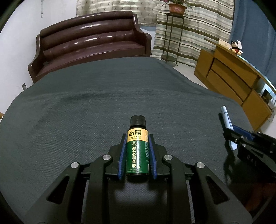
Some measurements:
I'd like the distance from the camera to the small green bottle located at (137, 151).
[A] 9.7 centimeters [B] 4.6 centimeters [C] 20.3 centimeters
A
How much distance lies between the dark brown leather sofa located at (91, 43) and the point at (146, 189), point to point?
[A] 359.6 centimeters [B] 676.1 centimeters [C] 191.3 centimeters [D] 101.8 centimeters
C
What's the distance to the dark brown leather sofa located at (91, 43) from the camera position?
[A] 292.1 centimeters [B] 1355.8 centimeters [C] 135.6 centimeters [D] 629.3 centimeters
C
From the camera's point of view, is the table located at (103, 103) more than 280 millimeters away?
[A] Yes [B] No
B
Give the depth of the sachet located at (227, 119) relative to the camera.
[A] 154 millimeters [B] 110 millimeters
A
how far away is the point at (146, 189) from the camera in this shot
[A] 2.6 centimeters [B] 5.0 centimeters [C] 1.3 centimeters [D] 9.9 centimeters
D
